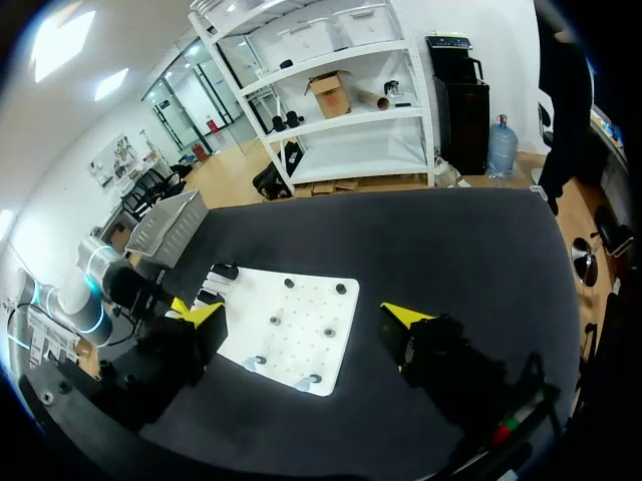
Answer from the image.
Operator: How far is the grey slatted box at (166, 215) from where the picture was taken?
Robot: Approximately 2.3 ft
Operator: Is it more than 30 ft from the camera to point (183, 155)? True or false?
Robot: False
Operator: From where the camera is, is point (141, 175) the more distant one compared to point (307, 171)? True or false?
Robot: True
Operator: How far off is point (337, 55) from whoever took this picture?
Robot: Approximately 2.7 ft
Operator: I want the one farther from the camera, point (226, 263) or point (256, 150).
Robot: Point (256, 150)
